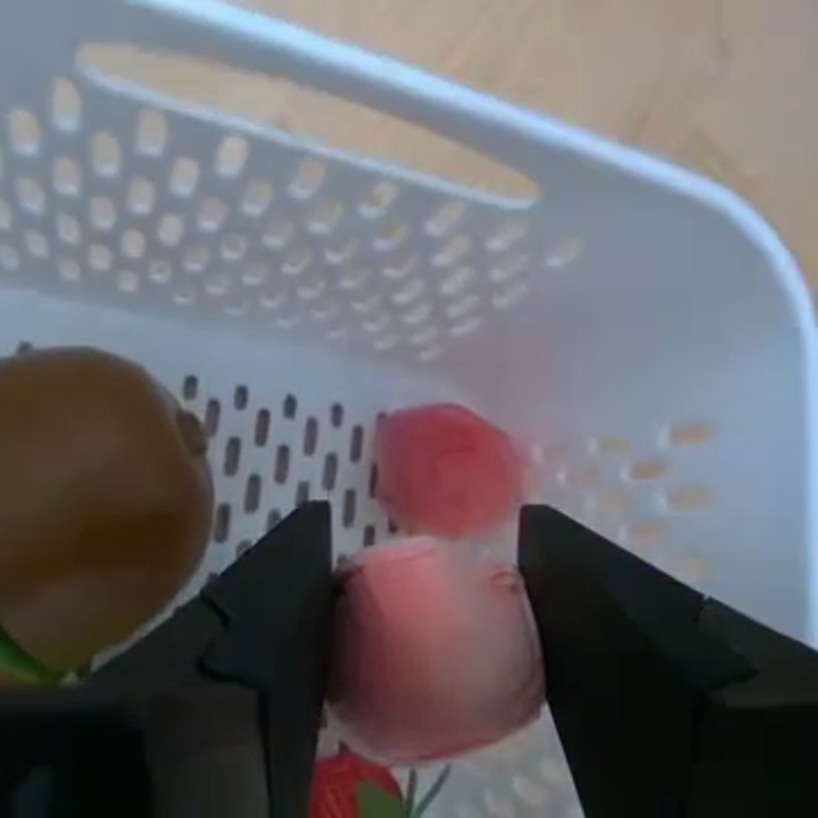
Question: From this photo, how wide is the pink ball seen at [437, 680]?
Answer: approximately 0.025 meters

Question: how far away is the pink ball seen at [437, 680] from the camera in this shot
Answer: approximately 0.084 meters

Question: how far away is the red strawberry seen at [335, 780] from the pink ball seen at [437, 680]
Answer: approximately 0.068 meters

